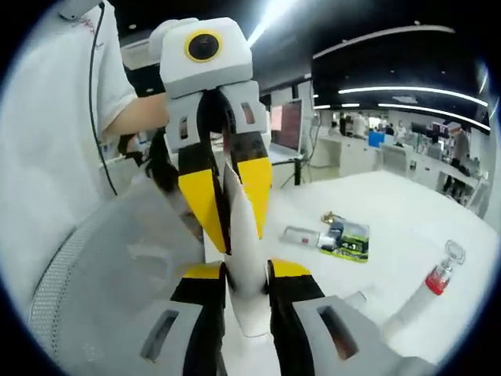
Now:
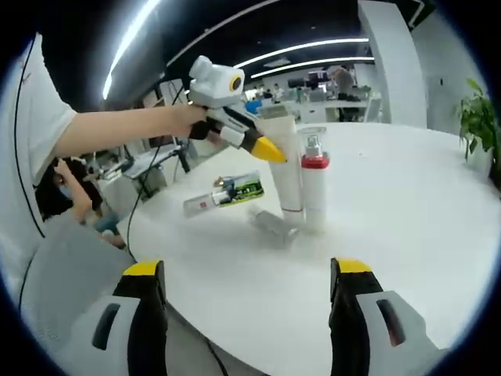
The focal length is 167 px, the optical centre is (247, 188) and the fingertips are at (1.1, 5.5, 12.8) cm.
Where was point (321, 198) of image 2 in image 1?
[415, 316]
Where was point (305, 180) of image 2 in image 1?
[417, 294]
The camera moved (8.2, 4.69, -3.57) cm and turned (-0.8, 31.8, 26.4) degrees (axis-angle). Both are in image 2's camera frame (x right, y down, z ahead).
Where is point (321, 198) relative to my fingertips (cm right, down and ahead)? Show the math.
In image 1: (415, 316)
Lens distortion: too large to triangulate
Depth by eye ≈ 22.2 cm
Right of the camera ≈ 10.6 cm
Down from the camera ≈ 1.4 cm
From the fingertips = (right, down, depth) - fingertips = (10.6, 1.4, 22.2) - (1.1, 5.5, 12.8) = (9.5, -4.1, 9.4) cm
Would closing now pinch that exact spot? no
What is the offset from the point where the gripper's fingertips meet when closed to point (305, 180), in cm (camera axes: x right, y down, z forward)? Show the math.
In image 1: (417, 294)
Lens distortion: too large to triangulate
Depth by eye ≈ 22.5 cm
Right of the camera ≈ 8.1 cm
Down from the camera ≈ -1.2 cm
From the fingertips = (right, down, depth) - fingertips = (8.1, -1.2, 22.5) - (1.1, 5.5, 12.8) = (7.0, -6.7, 9.7) cm
Would closing now pinch that exact spot? no
